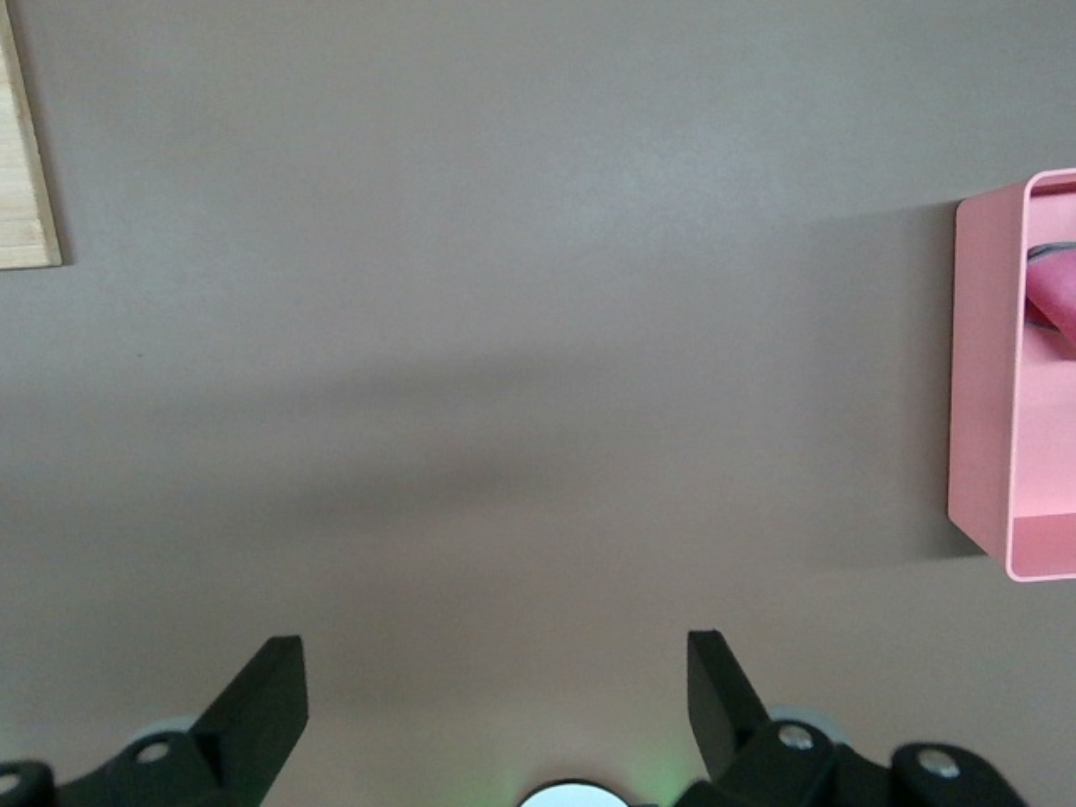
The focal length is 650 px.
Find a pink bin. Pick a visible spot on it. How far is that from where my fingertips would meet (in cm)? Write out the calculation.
Where the fingertips would meet: pixel (499, 643), depth ≈ 16.4 cm
Pink bin: pixel (1014, 369), depth ≈ 49.5 cm
Ahead = object depth − fingertip depth = 49.5 − 16.4 = 33.1 cm
Right of the fingertips ≈ 37.4 cm
Down from the fingertips ≈ -8.8 cm
Total distance = √(ahead² + right² + down²) = √(33.1² + 37.4² + (-8.8)²) = 50.7 cm
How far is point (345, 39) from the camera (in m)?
0.554
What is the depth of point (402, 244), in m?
0.590
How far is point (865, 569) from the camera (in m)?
0.635
